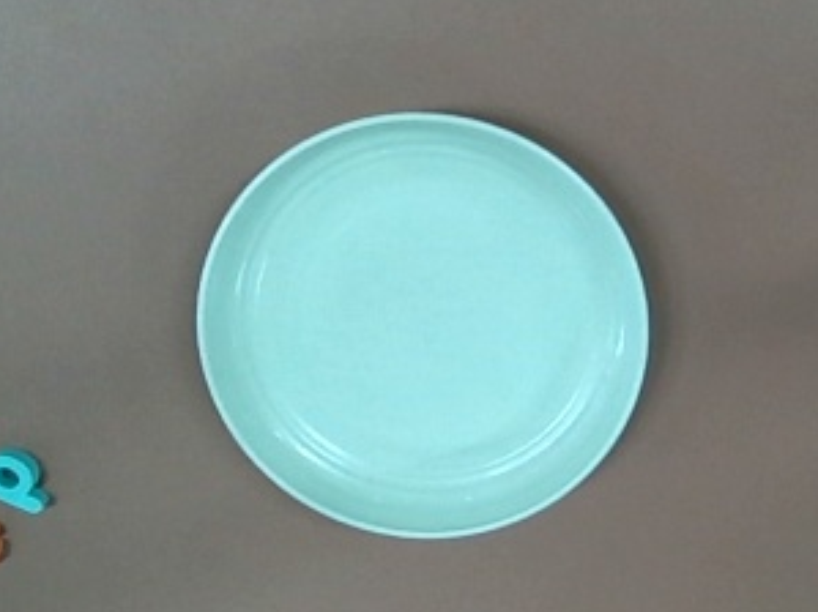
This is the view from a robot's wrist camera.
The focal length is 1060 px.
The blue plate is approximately 19.7cm in width.
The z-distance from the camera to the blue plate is 48.2cm.
